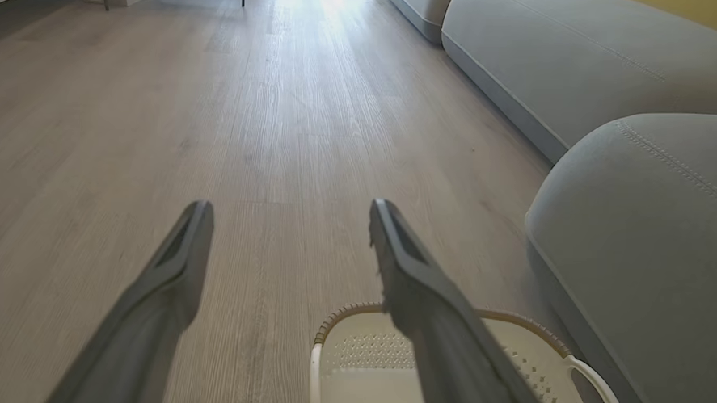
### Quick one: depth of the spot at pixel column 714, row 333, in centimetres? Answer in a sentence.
In camera coordinates, the spot at pixel column 714, row 333 has a depth of 42.9 centimetres.

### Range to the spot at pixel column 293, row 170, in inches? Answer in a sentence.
The spot at pixel column 293, row 170 lies at roughly 35.8 inches from the camera.

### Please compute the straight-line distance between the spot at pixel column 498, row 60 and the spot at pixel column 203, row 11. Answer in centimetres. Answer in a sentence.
A string stretched from the spot at pixel column 498, row 60 to the spot at pixel column 203, row 11 would measure 144.4 centimetres.

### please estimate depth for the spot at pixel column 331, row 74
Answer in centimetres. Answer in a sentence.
The distance between the lens and the spot at pixel column 331, row 74 is 140.1 centimetres.

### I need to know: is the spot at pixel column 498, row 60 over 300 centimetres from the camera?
no

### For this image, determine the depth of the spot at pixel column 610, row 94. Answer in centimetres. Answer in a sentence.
The spot at pixel column 610, row 94 is at a depth of 86.9 centimetres.

